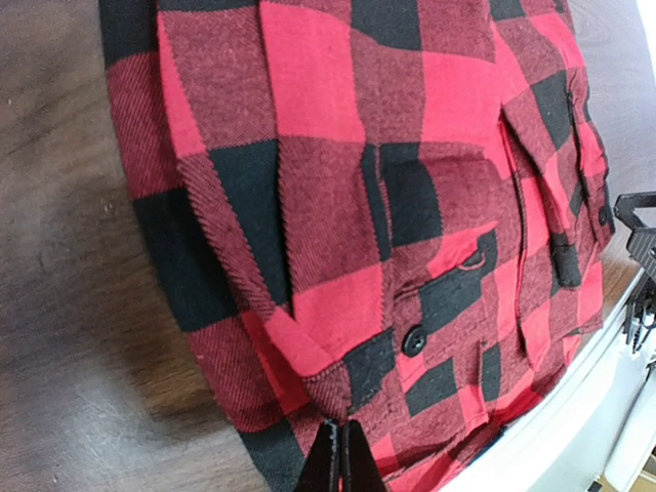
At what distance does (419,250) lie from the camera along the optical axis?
0.355 ft

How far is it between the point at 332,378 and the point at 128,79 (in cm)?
10.2

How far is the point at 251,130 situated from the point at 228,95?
0.011 metres

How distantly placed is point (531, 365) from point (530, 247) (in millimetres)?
69

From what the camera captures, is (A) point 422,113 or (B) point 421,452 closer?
(A) point 422,113

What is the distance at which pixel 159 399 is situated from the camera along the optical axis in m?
0.095

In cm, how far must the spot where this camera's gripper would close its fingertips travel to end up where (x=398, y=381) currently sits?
3.6

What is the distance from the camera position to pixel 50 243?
0.244 feet

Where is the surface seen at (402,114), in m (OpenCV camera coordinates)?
(0.022, -0.048, 0.108)

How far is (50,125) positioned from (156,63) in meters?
0.035

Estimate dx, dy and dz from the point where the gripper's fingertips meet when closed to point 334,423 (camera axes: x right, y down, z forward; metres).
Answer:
(-0.002, -0.003, 0.002)

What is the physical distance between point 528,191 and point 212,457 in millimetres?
180

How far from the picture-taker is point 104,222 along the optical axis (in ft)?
0.267

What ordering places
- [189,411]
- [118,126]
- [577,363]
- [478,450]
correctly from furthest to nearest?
1. [577,363]
2. [478,450]
3. [189,411]
4. [118,126]

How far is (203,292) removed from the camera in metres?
0.093

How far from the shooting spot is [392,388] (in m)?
0.121

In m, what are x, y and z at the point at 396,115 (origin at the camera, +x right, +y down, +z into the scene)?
(0.020, -0.047, 0.107)

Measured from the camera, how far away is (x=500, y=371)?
0.164 m

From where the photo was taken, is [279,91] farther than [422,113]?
No

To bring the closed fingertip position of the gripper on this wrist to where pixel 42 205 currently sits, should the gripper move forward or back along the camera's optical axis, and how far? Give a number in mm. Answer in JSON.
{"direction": "back", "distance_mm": 22}

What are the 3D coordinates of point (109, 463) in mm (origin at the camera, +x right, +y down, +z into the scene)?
(-80, 73, 88)

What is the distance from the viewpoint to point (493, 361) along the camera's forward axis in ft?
0.521

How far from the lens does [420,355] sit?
0.124 meters

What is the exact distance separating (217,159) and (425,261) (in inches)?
2.81

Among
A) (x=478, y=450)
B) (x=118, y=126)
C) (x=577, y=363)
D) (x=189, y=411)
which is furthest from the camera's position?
(x=577, y=363)

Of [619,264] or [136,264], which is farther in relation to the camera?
[619,264]

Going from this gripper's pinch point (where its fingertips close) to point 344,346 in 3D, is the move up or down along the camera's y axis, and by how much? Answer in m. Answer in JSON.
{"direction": "up", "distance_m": 0.027}
